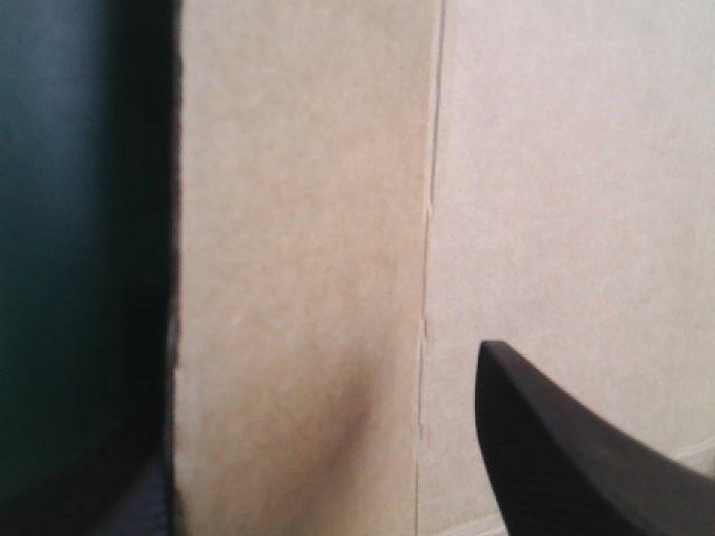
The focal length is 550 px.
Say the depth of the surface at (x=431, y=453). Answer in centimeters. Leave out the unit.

18.5

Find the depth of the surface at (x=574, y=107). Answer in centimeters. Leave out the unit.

19.8

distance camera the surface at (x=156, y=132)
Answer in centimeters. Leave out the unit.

12.7

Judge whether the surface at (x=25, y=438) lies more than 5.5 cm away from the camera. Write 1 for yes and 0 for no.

1

